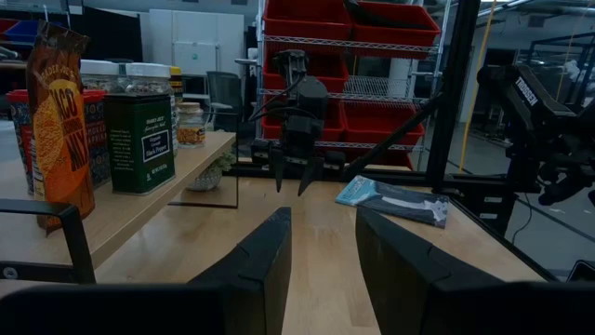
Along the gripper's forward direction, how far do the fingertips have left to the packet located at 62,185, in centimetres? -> Roughly 7.7 cm ahead of the tips.
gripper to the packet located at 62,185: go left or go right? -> Pretty sure it's left.
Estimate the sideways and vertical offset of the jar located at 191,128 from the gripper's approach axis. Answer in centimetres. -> To line the gripper up with the jar located at 191,128 in its own frame, it should move 15.8 cm to the left and 3.0 cm down.
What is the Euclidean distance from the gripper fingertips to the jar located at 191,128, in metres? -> The fingertips are 0.342 m from the jar located at 191,128.
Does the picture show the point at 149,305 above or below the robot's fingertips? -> In the picture, the point at 149,305 is below the robot's fingertips.
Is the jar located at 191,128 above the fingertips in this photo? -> Yes.
